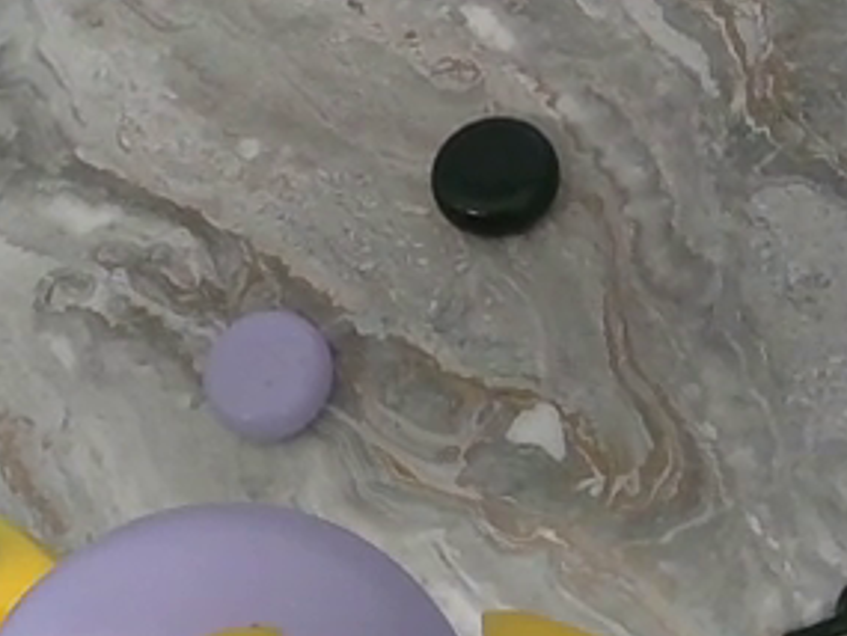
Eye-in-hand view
The lilac disc at 268,361 is the destination. Which way should the black disc at 494,173 be pushed: left or right?
Left.
From this view, does the black disc at 494,173 appear narrower than 1 inch?
No.
In this photo, which way must the lilac disc at 268,361 travel vertically to reach the black disc at 494,173: up or down?
Up.
